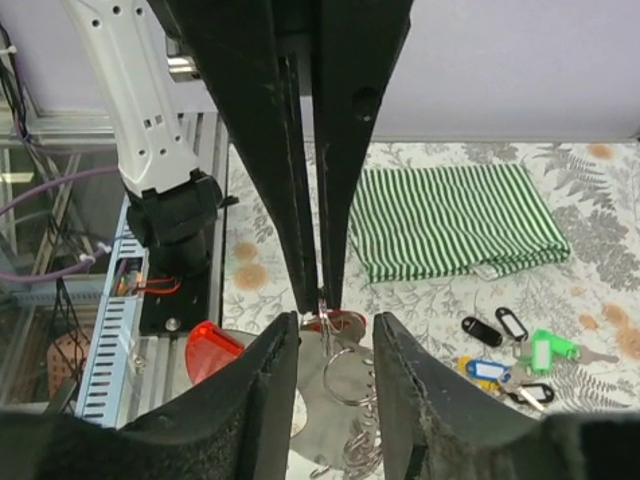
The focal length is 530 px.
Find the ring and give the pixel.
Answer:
[346, 378]

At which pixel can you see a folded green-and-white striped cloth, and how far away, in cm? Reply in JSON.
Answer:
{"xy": [456, 217], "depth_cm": 68.8}

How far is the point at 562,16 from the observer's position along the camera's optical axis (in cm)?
74.8

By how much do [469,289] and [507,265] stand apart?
0.062 metres

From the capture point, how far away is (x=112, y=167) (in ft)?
2.523

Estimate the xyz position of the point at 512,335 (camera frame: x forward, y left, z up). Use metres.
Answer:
(0.576, -0.215, -0.106)

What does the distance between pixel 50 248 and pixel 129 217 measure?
211mm

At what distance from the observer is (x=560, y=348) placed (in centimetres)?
56.3

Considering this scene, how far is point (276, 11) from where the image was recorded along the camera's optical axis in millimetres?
116

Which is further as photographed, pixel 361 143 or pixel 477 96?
pixel 477 96

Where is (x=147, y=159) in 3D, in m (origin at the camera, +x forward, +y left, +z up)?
(0.477, 0.154, 0.072)

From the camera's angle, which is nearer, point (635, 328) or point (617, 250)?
point (635, 328)

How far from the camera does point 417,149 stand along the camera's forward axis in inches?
31.29

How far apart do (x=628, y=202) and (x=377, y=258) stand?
1.316ft

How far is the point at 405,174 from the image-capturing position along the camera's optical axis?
2.443ft

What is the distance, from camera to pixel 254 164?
142 mm

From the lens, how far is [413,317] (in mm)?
590

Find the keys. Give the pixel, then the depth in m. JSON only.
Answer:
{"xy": [521, 355], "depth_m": 0.562}

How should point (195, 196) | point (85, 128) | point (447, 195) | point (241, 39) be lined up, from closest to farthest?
point (241, 39)
point (195, 196)
point (447, 195)
point (85, 128)

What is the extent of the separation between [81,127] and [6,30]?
0.150 metres
